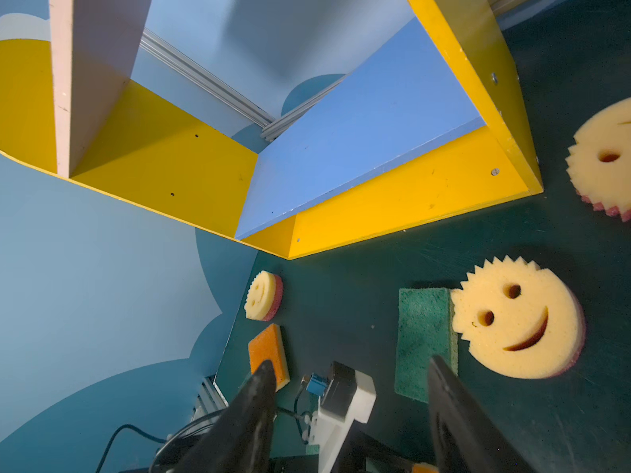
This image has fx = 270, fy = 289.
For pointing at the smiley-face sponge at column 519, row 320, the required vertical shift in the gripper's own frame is down.
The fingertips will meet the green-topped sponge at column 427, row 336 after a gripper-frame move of 9.7 cm right, 16.8 cm down and 15.7 cm forward.
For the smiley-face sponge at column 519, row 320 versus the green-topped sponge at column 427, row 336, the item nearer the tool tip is the smiley-face sponge.
